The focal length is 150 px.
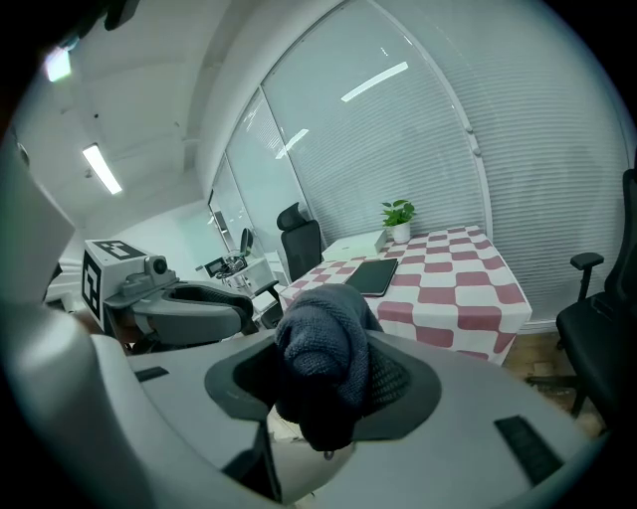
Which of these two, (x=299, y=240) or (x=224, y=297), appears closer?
(x=224, y=297)

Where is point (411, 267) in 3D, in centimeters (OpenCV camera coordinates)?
(30.2, 4.4, 44.7)

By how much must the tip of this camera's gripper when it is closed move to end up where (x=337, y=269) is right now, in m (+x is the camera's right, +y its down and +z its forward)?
(0.091, 0.018, 0.578)

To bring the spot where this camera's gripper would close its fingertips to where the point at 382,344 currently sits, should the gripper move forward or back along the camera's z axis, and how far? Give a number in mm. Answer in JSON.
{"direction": "back", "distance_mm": 32}

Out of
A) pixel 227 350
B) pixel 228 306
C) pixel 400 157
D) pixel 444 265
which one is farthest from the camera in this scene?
pixel 400 157

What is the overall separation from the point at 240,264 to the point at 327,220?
1.30 meters

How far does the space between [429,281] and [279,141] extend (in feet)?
4.56

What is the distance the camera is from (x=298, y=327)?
77 mm

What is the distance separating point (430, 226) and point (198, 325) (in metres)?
0.93

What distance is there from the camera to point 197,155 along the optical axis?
2.33 meters

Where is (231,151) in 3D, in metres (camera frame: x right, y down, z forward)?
(-1.148, -1.344, 1.557)

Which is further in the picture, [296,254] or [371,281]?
[296,254]

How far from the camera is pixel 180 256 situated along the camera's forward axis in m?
2.57

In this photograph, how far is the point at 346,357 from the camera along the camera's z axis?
0.230 feet

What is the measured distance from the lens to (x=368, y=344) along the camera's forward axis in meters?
0.08

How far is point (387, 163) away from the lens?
0.70 meters

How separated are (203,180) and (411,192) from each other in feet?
12.28

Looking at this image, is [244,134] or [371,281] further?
[244,134]

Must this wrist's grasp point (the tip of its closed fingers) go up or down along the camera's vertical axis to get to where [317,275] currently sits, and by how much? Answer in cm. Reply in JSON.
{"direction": "down", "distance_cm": 5.0}

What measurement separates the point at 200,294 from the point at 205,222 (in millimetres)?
3907

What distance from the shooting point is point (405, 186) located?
693mm

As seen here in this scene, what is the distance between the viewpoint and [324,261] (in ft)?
2.90

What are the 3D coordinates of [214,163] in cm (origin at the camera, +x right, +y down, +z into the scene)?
(-171.3, -148.8, 192.3)

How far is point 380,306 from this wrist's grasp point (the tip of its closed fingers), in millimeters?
295

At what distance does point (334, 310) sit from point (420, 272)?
43.3cm

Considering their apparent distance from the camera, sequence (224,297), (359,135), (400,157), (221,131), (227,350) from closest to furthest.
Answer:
(227,350), (224,297), (400,157), (359,135), (221,131)

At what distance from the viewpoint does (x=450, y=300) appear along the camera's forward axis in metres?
0.26
